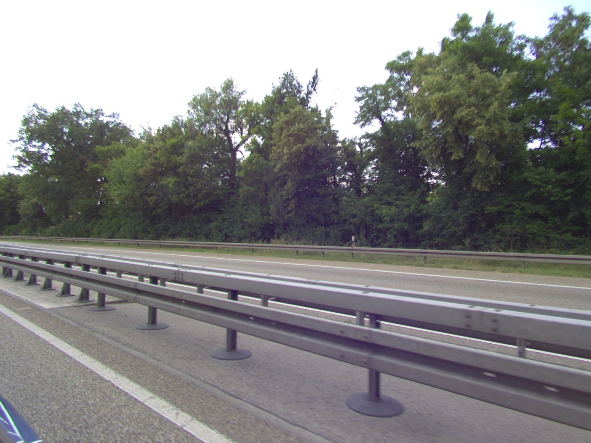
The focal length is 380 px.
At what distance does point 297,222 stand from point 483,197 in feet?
37.3

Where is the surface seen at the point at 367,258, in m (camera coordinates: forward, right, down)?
(20.33, 3.91, 1.93)

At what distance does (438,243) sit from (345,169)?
9689mm

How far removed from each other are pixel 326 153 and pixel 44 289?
59.7 feet

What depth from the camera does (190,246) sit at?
29791 mm

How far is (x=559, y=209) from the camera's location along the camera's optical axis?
16596mm

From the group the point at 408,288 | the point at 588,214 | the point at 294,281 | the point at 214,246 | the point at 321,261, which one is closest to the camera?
the point at 408,288

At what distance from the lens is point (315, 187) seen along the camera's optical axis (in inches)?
968

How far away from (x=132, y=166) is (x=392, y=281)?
32.2 m

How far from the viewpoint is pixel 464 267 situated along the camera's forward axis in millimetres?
15890

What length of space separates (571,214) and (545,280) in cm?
542

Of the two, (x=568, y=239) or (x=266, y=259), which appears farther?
(x=266, y=259)

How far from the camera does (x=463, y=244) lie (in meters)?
19.5

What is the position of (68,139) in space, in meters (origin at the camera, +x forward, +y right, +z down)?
(48.53, -28.81, -10.09)

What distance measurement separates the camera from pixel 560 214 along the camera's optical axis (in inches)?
667

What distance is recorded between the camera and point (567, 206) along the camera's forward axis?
54.6 feet

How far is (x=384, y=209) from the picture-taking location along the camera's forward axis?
21755 mm

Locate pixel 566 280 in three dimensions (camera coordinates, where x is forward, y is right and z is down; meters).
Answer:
(12.72, 9.27, 1.95)

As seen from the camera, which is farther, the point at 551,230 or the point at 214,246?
the point at 214,246

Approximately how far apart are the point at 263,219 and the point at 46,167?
1465 inches

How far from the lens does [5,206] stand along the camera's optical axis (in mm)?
71163

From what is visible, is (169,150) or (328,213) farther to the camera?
(169,150)

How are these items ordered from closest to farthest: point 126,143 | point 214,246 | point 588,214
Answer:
1. point 588,214
2. point 214,246
3. point 126,143
